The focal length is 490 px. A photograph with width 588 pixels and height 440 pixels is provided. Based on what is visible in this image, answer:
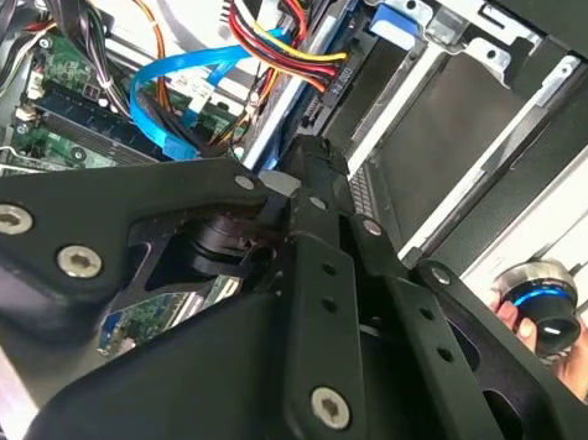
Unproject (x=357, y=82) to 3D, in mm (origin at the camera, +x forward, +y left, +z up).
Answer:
(196, -25, 56)

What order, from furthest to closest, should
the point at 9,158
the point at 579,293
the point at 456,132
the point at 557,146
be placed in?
1. the point at 579,293
2. the point at 9,158
3. the point at 456,132
4. the point at 557,146

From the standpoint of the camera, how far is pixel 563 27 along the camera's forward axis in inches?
6.36

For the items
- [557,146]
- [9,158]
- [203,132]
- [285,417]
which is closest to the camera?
[285,417]

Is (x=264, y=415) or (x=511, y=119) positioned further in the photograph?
(x=511, y=119)

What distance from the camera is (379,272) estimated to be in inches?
4.40

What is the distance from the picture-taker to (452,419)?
0.236 feet

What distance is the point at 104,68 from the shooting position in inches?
10.43

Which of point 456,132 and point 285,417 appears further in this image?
point 456,132

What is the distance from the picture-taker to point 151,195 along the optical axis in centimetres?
9.1

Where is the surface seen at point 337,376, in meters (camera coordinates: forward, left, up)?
(0.069, -0.006, -0.022)

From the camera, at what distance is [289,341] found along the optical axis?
7.1cm

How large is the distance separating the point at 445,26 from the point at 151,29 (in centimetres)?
21.9

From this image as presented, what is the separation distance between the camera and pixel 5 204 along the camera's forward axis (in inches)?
2.79

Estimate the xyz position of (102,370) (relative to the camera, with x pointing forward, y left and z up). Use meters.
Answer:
(0.063, 0.025, -0.019)

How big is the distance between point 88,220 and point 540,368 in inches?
3.59

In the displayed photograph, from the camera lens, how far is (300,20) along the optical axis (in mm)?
238

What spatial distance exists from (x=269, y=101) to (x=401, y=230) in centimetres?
10.6

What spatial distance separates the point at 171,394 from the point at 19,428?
2.0cm

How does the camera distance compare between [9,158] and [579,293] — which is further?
[579,293]

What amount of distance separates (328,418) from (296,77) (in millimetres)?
161

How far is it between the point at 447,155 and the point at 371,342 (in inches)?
7.92

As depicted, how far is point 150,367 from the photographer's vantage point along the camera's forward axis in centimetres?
6.6
